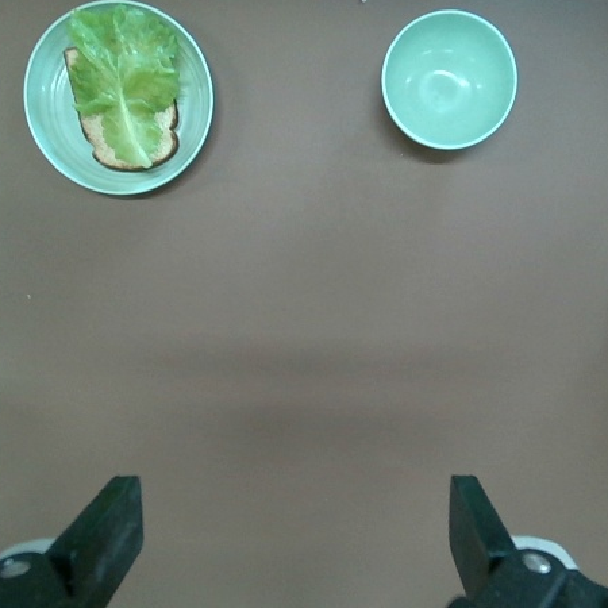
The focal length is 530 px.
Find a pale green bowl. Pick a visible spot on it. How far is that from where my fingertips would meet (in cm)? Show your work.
Where the fingertips would meet: at (297, 487), depth ≈ 16.4 cm
Pale green bowl: at (449, 79), depth ≈ 55.3 cm
Ahead = object depth − fingertip depth = 55.3 − 16.4 = 38.9 cm
Right of the fingertips ≈ 13.7 cm
Down from the fingertips ≈ -28.6 cm
Distance = √(ahead² + right² + down²) = √(38.9² + 13.7² + (-28.6)²) = 50.2 cm
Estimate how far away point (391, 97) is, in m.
0.540
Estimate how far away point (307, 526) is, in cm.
61.1
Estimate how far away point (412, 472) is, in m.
0.604
